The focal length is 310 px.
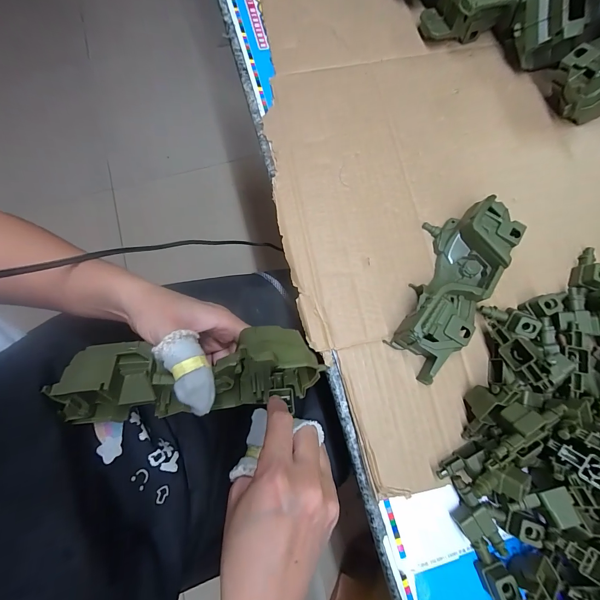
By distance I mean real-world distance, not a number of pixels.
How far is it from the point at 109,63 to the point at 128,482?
1.953m

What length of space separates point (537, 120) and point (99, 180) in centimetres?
191.0

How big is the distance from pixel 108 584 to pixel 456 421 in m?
0.289

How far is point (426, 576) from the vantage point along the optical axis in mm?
257

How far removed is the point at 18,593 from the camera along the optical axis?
0.154 meters

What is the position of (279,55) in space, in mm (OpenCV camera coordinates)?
(-24, -291, 369)

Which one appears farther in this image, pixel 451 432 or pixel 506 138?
pixel 506 138

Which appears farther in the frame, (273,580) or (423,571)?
(423,571)

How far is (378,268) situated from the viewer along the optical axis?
0.309 m

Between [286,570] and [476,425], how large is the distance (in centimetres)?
18.8

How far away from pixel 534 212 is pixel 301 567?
14.75 inches

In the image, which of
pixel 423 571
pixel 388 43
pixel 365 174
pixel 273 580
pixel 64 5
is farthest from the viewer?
pixel 64 5

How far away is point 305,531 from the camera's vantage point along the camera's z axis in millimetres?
174

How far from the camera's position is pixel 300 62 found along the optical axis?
0.365m

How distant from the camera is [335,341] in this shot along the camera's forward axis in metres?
0.292

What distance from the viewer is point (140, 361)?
23.0 cm

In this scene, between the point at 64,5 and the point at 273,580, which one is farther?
the point at 64,5

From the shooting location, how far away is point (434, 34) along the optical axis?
0.356 meters

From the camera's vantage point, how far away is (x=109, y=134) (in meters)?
1.607

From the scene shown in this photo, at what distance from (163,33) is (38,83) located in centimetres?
63.4

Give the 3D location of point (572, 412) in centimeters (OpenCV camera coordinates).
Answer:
(21.3, 8.8, 24.2)

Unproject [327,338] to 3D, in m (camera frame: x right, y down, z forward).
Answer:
(0.026, 0.036, 0.293)

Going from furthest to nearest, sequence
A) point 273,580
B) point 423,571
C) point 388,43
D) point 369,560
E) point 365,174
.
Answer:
1. point 369,560
2. point 388,43
3. point 365,174
4. point 423,571
5. point 273,580
